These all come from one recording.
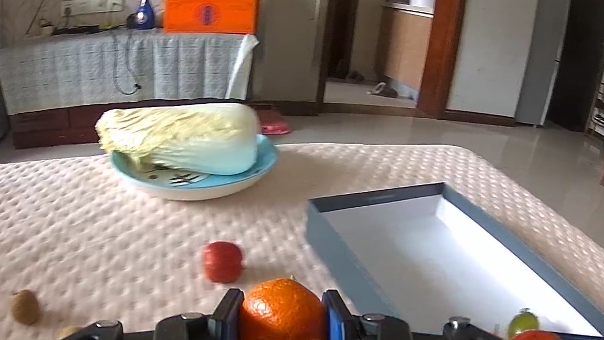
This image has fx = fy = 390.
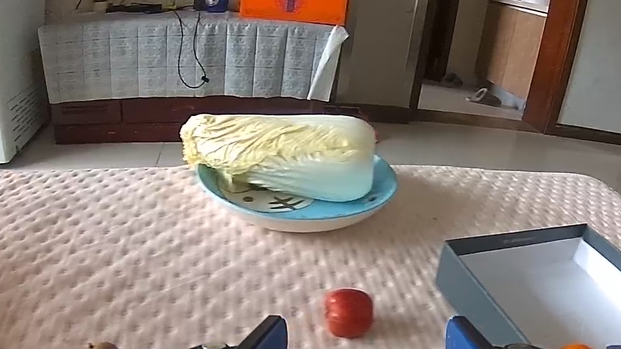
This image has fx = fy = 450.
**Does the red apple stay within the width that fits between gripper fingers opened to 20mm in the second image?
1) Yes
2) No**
2)

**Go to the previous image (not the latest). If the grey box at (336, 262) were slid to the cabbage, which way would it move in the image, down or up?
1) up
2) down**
1)

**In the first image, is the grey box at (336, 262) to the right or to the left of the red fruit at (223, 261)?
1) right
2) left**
1)

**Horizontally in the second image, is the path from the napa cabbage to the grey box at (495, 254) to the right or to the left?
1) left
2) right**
2)

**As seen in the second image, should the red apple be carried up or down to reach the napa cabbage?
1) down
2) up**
2)

